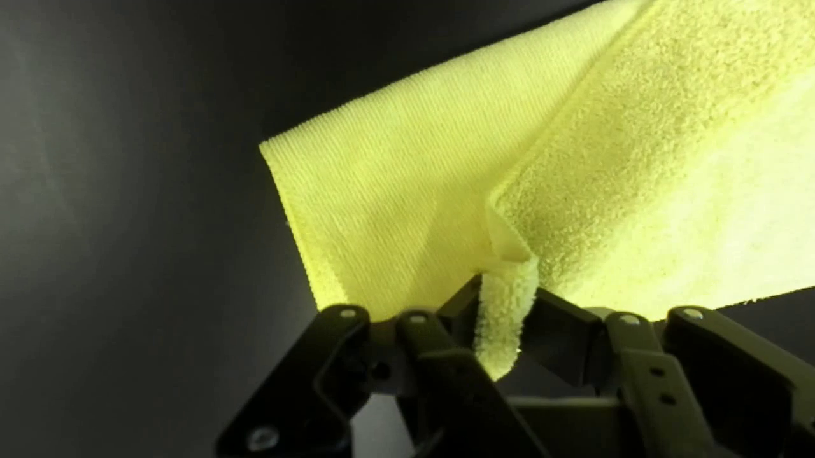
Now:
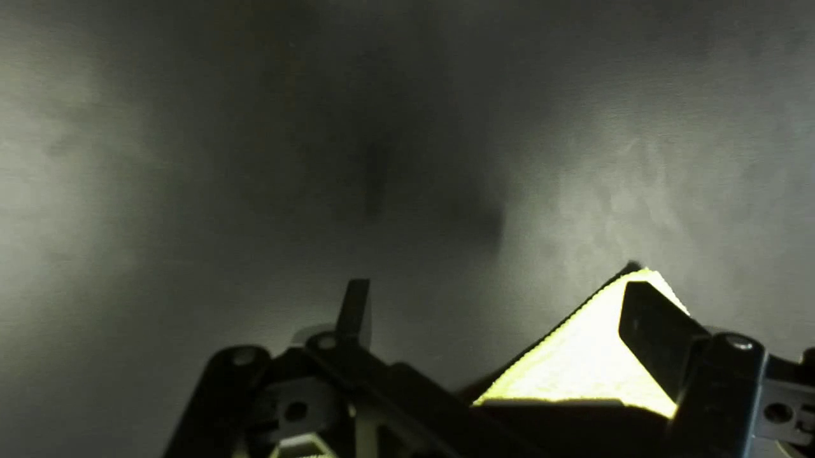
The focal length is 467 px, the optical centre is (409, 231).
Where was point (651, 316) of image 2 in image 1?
on the gripper
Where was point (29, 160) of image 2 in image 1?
out of view
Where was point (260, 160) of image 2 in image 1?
out of view
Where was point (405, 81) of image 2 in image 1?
out of view
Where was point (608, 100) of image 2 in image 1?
out of view
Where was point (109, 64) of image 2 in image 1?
out of view
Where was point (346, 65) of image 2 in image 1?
out of view
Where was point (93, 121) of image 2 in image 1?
out of view
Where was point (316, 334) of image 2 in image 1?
on the gripper
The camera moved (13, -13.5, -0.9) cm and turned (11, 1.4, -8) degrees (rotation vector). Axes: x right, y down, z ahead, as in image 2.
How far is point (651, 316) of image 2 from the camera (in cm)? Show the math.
Same point in image 1: it moves with the camera, so can't triangulate
Depth ≈ 14.1 cm
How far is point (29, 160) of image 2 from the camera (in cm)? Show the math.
Same point in image 1: out of view, so can't triangulate
Depth ≈ 17.9 cm
